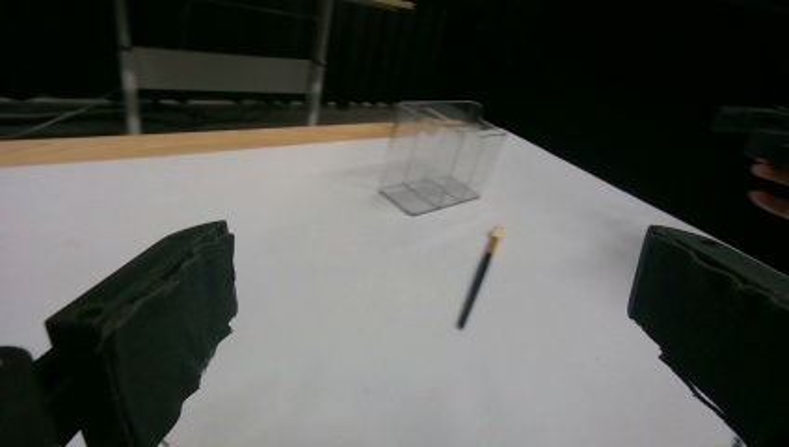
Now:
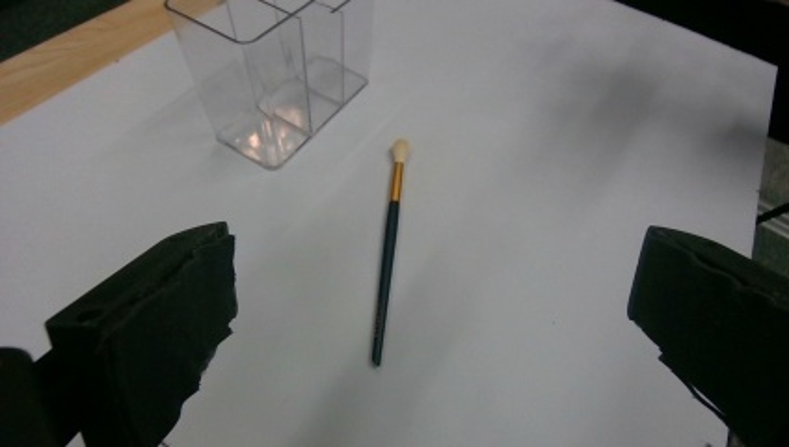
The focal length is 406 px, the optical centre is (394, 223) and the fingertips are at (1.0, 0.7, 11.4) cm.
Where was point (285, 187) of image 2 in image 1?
[416, 226]
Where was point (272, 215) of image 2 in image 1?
[404, 236]
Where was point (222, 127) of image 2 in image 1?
[386, 186]
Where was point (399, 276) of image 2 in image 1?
[484, 293]
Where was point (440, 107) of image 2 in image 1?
[527, 224]
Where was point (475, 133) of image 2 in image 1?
[550, 243]
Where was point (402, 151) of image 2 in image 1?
[498, 232]
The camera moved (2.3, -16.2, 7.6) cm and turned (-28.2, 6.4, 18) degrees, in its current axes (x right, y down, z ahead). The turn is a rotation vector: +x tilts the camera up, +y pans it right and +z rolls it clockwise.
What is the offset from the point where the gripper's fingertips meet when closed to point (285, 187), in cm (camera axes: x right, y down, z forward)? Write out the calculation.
In image 1: (416, 226)
Lens distortion: small
Without the rotation = (416, 226) rotated by (28.2, -6.4, -18) degrees = (335, 12)
Parallax in y = 12 - 187 = -175 px
Pixels from centre = 12 - 223 = -211 px
Depth = (focal length · move down - pixels from centre · move ahead) / parallax = (406 · (-16.2) - (-211) · 7.6) / (-175) = (-6577.2 - (-1603.6)) / (-175) = -4973.6 / (-175) = 28.4 cm
Right of the camera = (x - centre x) · depth / focal length = (285 - 394) · 28.4 / 406 = -7.6 cm
Down from the camera = (y - centre y) · depth / focal length = (187 - 223) · 28.4 / 406 = -2.5 cm
From the fingertips = (right, down, depth) - fingertips = (-7.6, -2.5, 28.4) - (1.0, 0.7, 11.4) = (-8.6, -3.2, 17.0) cm
Between the fingers? no
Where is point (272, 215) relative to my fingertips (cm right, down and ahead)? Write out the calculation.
In image 1: (404, 236)
Lens distortion: small
Without the rotation = (404, 236) rotated by (28.2, -6.4, -18) degrees = (327, 28)
Parallax in y = 28 - 215 = -187 px
Pixels from centre = 28 - 223 = -195 px
Depth = (focal length · move down - pixels from centre · move ahead) / parallax = (406 · (-16.2) - (-195) · 7.6) / (-187) = (-6577.2 - (-1482)) / (-187) = -5095.2 / (-187) = 27.2 cm
Right of the camera = (x - centre x) · depth / focal length = (272 - 394) · 27.2 / 406 = -8.2 cm
Down from the camera = (y - centre y) · depth / focal length = (215 - 223) · 27.2 / 406 = -0.5 cm
From the fingertips = (right, down, depth) - fingertips = (-8.2, -0.5, 27.2) - (1.0, 0.7, 11.4) = (-9.2, -1.2, 15.8) cm
Between the fingers? no
